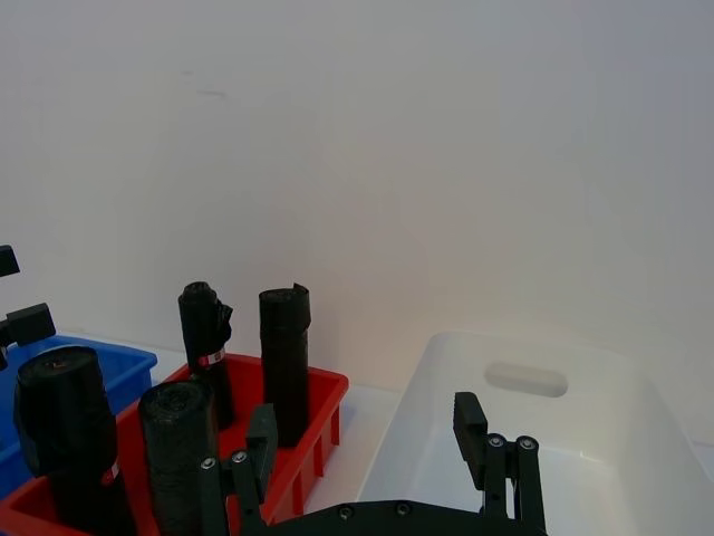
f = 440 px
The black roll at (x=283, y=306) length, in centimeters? 16.2 cm.
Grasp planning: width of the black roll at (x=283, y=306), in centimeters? 4.3 cm.
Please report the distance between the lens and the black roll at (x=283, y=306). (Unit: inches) 15.7 in.
